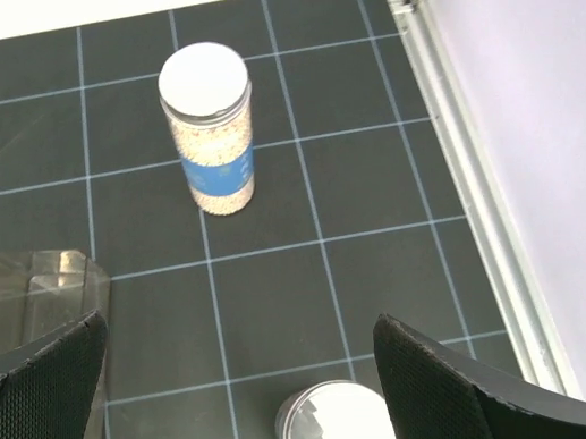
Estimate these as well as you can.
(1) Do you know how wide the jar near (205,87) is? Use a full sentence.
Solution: The jar near (205,87) is roughly 5.5 centimetres across.
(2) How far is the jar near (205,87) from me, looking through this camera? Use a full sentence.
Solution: The camera is separated from the jar near (205,87) by 28.4 centimetres.
